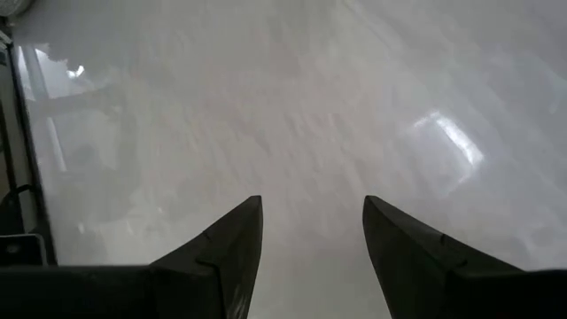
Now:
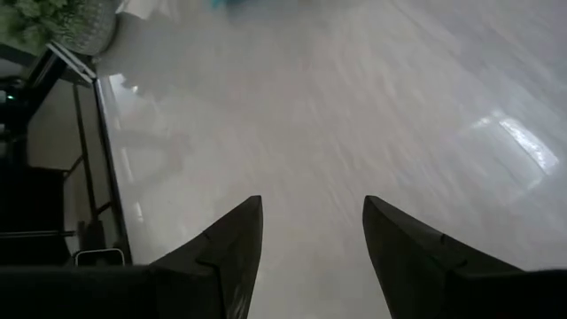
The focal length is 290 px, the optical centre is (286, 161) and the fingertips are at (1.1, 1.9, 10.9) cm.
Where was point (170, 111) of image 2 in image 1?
[109, 90]
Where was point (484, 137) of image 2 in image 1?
[423, 135]
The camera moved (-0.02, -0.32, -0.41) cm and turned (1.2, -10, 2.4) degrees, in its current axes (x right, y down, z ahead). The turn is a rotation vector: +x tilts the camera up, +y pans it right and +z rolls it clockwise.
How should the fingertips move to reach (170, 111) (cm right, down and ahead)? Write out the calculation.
Same point in image 1: (109, 90)
Lens distortion: small
Without the rotation = (109, 90) rotated by (-1.2, 10, -2.4) degrees = (171, 108)
Disparity in y = 108 − 111 = -3 px, too small to triangulate
Depth ≈ 31.7 cm
Right of the camera = (x − centre x) × depth ÷ focal length = (170 − 286) × 31.7 ÷ 290 = -12.7 cm
Down from the camera = (y − centre y) × depth ÷ focal length = (111 − 161) × 31.7 ÷ 290 = -5.5 cm
Offset = (right, down, depth) − fingertips = (-12.7, -5.5, 31.7) − (1.1, 1.9, 10.9) = (-13.8, -7.4, 20.8) cm
Between the fingers? no
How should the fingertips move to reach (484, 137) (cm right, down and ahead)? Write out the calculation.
Same point in image 1: (423, 135)
Lens distortion: small
Without the rotation = (423, 135) rotated by (-1.2, 10, -2.4) degrees = (490, 131)
Disparity in x = 490 − 484 = 6 px, too small to triangulate
Depth ≈ 15.7 cm
Right of the camera = (x − centre x) × depth ÷ focal length = (484 − 286) × 15.7 ÷ 290 = 10.7 cm
Down from the camera = (y − centre y) × depth ÷ focal length = (137 − 161) × 15.7 ÷ 290 = -1.3 cm
Offset = (right, down, depth) − fingertips = (10.7, -1.3, 15.7) − (1.1, 1.9, 10.9) = (9.6, -3.2, 4.8) cm
Between the fingers? no
